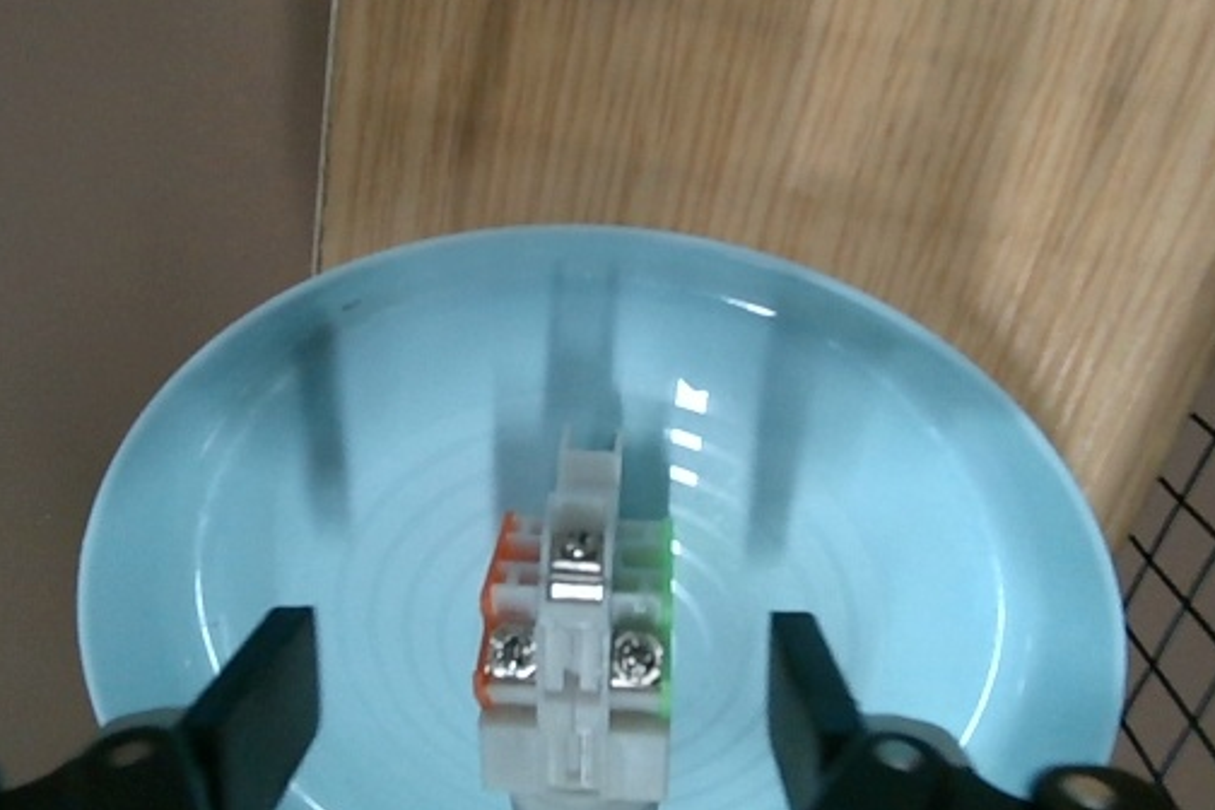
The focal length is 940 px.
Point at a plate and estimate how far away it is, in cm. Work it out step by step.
Location: (333, 459)
Opposite edges: (83, 559), (1107, 559)
Span in the image = 1107 − 83 = 1024 px
Physical span ≈ 16.9 cm
Distance from the camera = focal length × physical span / span in the image = 940 × 16.9 / 1024 = 15.5 cm
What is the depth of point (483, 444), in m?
0.168
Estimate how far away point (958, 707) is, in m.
0.178
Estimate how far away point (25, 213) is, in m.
0.326
